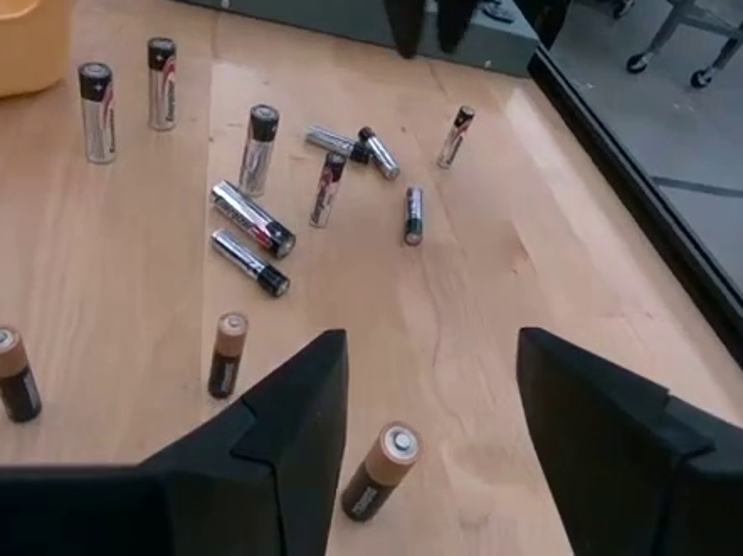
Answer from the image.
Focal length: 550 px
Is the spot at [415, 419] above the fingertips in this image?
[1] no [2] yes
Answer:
1
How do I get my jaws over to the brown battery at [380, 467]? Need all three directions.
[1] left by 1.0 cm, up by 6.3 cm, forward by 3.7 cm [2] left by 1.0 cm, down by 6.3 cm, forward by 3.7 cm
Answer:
2
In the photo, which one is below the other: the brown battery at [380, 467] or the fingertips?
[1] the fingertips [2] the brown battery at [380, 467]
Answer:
2
